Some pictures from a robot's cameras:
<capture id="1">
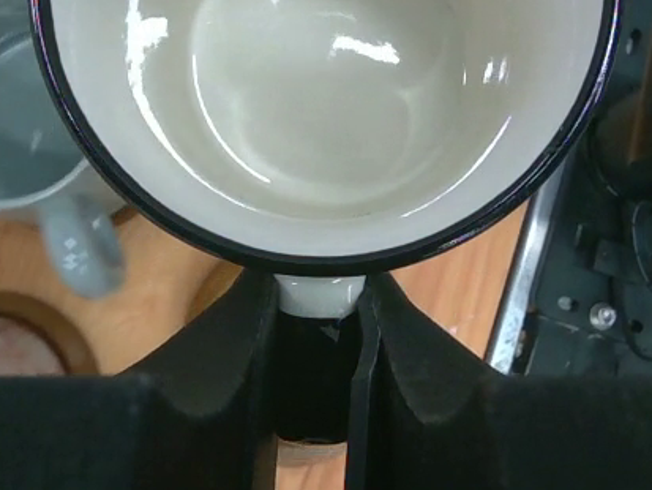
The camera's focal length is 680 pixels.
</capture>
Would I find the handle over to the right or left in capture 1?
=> left
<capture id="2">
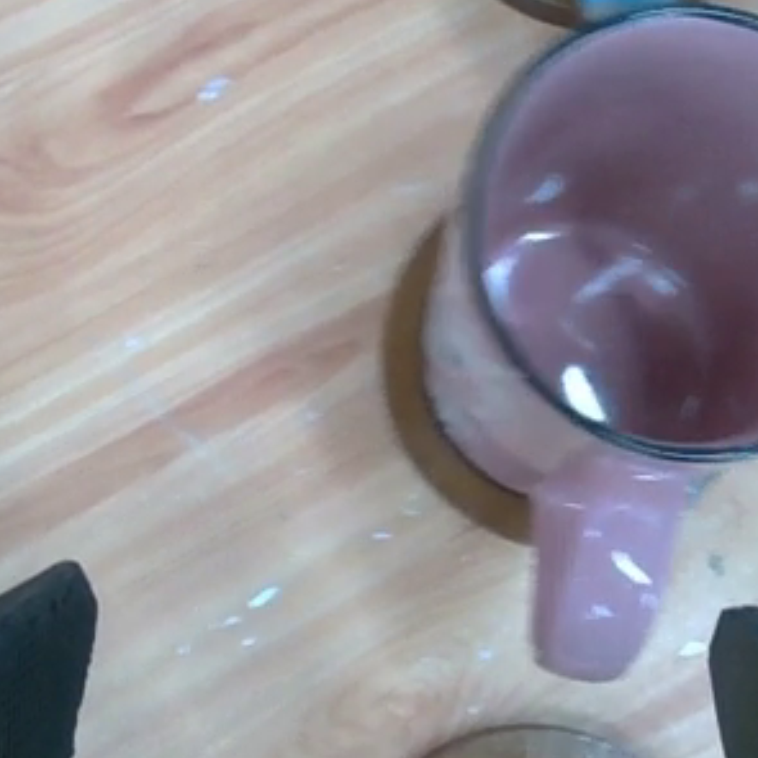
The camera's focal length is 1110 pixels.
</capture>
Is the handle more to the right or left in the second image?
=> right
